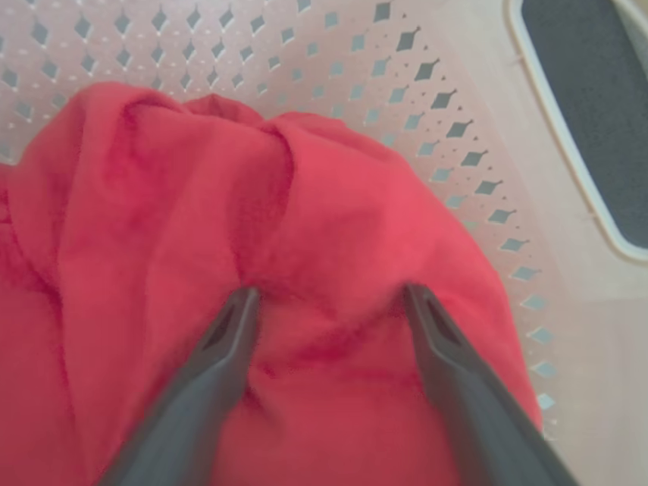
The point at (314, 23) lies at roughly 13.6 centimetres from the camera.
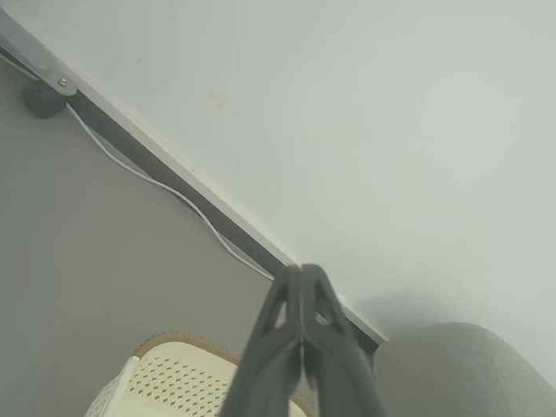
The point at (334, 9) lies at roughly 57.1 centimetres from the camera.
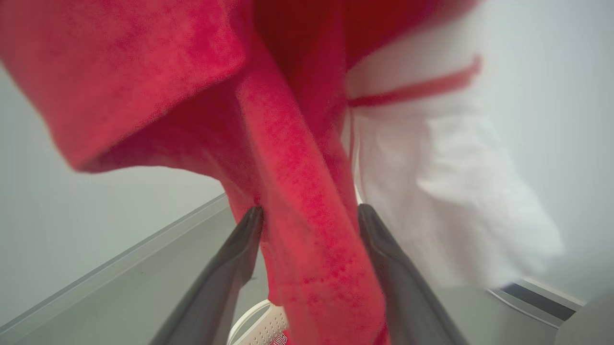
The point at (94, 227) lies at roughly 55.4 centimetres from the camera.
